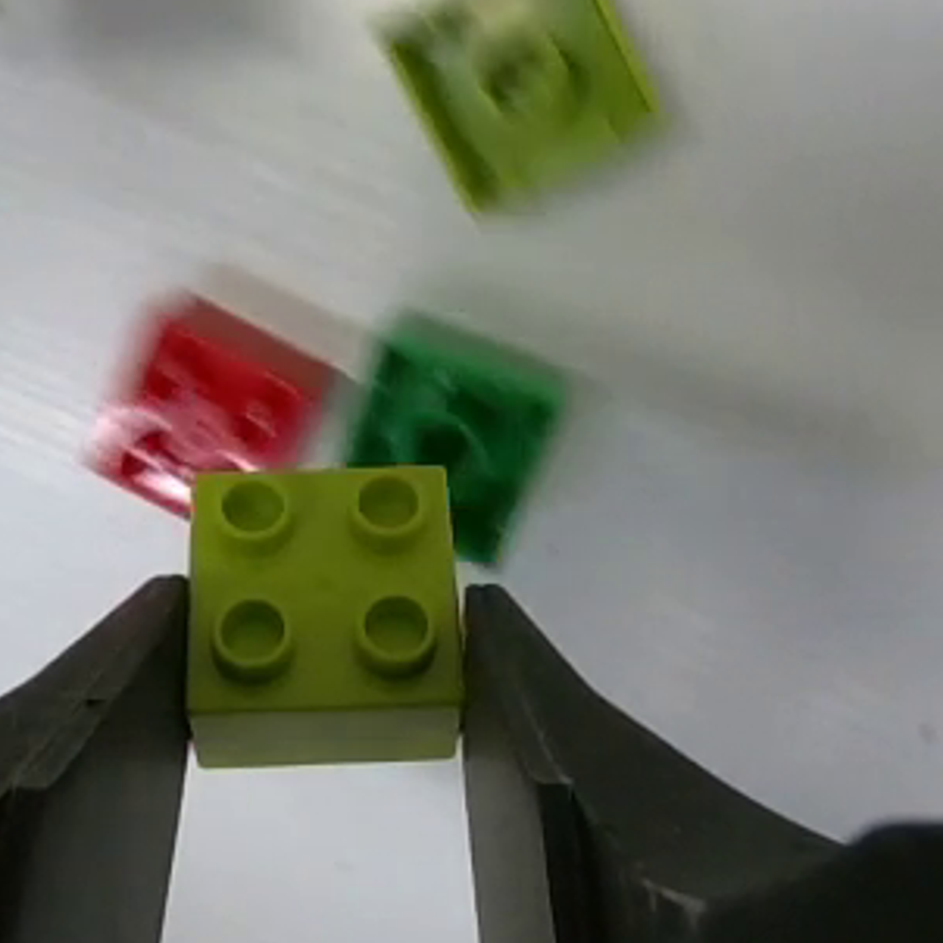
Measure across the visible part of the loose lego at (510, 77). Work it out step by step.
Actual size ~ 3.1 cm
Opposite edges: (424, 123), (620, 20)
Size in pixels = sqrt((620 - 424)**2 + (123 - 20)**2) = 221 px
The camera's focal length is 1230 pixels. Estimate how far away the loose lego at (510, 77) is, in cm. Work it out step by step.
Distance from the camera = focal length * actual size / size in pixels = 1230 * 3.1 / 221 = 17.3 cm
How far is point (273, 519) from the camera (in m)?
0.149
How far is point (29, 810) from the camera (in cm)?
8.0
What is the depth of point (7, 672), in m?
0.253
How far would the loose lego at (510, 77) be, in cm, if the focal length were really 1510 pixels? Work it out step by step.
Distance from the camera = focal length * actual size / size in pixels = 1510 * 3.1 / 221 = 21.2 cm
